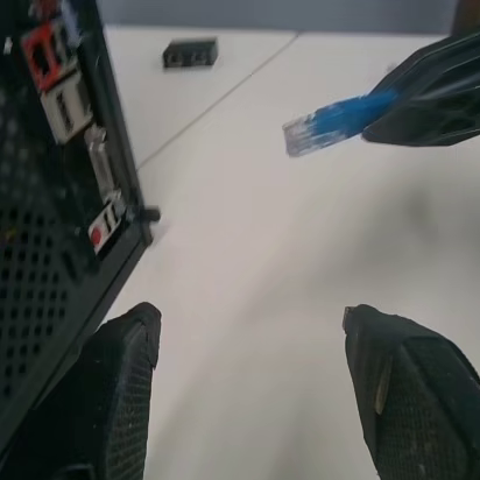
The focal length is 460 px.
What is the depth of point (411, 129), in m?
0.142
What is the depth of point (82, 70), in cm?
19.6
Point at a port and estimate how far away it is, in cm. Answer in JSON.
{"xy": [65, 104], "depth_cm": 19.0}
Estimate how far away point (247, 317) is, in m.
0.229
